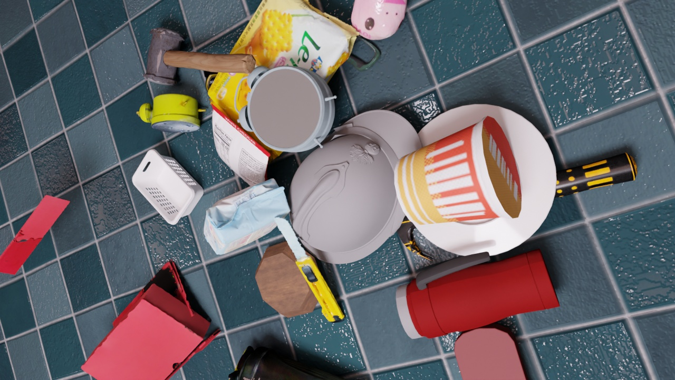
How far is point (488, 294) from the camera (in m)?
0.61
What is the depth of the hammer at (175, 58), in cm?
78.5
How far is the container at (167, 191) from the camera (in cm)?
88.5
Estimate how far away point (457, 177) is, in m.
0.54
